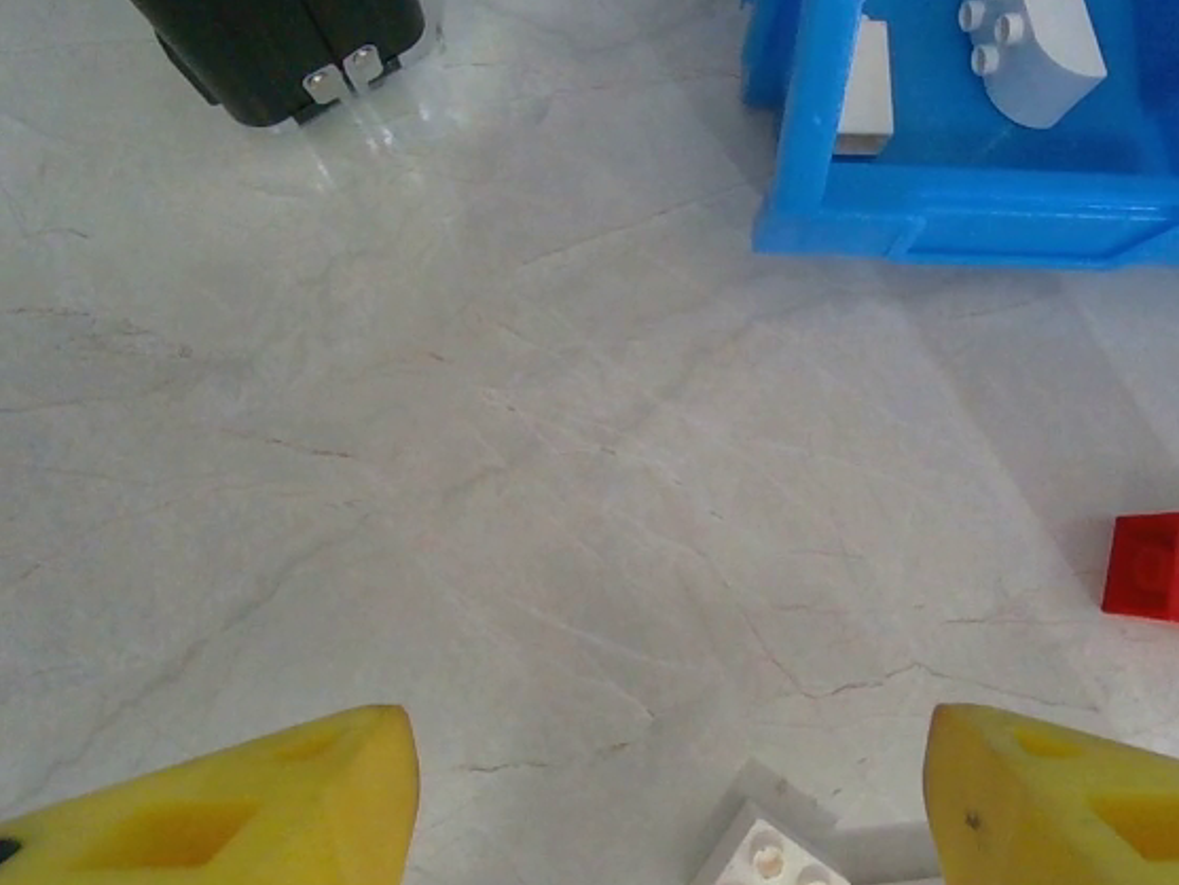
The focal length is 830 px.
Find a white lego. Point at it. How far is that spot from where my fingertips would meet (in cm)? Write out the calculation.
Where the fingertips would meet: pixel (670, 751), depth ~ 9.3 cm
White lego: pixel (1025, 22), depth ~ 24.9 cm
Ahead = object depth - fingertip depth = 24.9 - 9.3 = 15.6 cm
Right of the fingertips ~ 10.9 cm
Down from the fingertips ~ -16.0 cm
Straight-line distance = sqrt(ahead**2 + right**2 + down**2) = sqrt(15.6**2 + 10.9**2 + (-16.0)**2) = 24.9 cm
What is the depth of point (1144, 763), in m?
0.074
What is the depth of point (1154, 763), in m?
0.074
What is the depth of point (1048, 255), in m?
0.247
